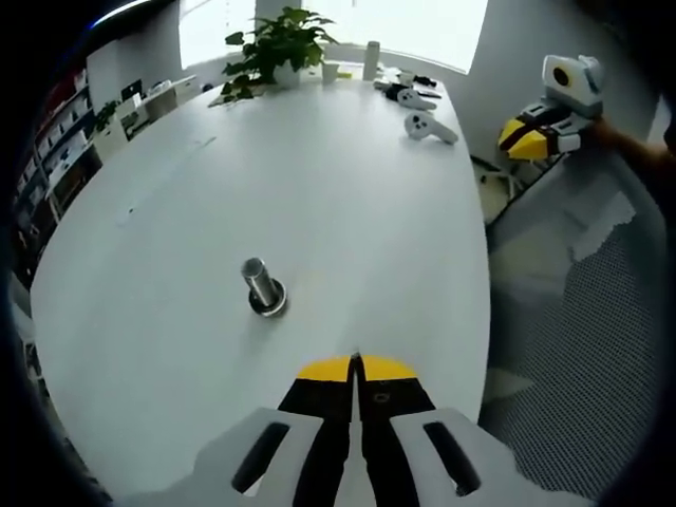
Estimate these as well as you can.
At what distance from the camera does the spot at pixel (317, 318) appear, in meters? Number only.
0.202
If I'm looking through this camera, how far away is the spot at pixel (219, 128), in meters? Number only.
0.422
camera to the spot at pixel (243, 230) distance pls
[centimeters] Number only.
24.9
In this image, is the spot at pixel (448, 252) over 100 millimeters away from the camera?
yes
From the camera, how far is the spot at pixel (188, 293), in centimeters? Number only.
19.6
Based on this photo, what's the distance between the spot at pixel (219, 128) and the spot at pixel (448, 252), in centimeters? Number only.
58.4
